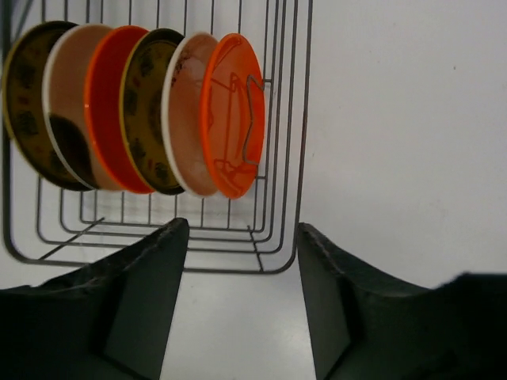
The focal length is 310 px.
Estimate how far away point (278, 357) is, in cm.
39.0
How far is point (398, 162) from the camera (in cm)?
38.0
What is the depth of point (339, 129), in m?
0.374
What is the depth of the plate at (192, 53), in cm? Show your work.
Physical size ≈ 12.3 cm
Opposite edges: (189, 37), (189, 192)
Size in the image = 192 - 37 = 155 px
Distance from the camera = focal length × physical size / size in the image = 310 × 12.3 / 155 = 24.6 cm
